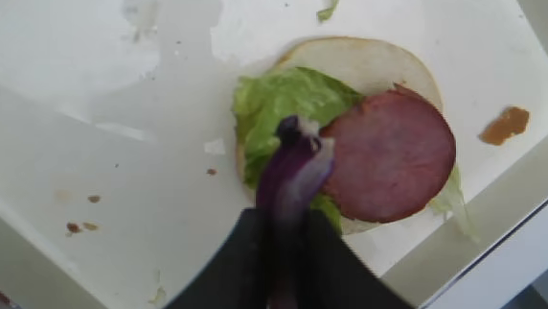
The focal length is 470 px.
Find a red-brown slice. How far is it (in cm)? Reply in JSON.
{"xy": [396, 147], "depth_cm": 19.2}
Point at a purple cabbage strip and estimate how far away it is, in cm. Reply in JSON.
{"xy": [297, 171], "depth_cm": 11.1}
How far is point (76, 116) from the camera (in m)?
0.192
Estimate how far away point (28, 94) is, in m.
0.186
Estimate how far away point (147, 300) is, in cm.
21.8
